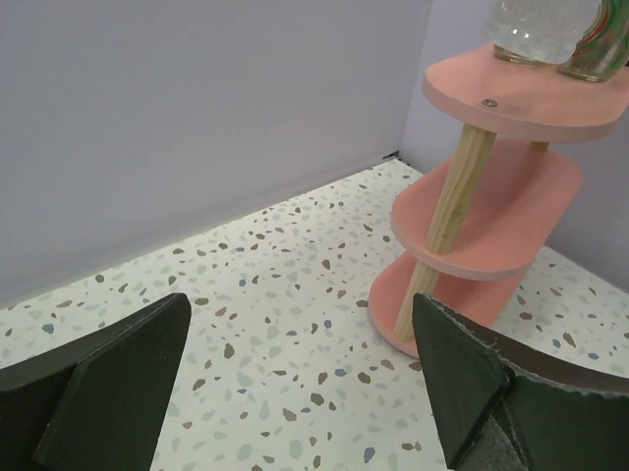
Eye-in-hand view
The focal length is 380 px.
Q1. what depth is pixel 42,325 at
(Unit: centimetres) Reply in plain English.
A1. The range from the camera to pixel 42,325 is 53.9 centimeters.

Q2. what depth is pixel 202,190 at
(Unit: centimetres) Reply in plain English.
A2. The range from the camera to pixel 202,190 is 71.0 centimeters.

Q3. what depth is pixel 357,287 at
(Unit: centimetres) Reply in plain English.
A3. The range from the camera to pixel 357,287 is 63.9 centimeters.

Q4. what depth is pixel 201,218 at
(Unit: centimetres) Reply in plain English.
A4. The range from the camera to pixel 201,218 is 73.6 centimeters.

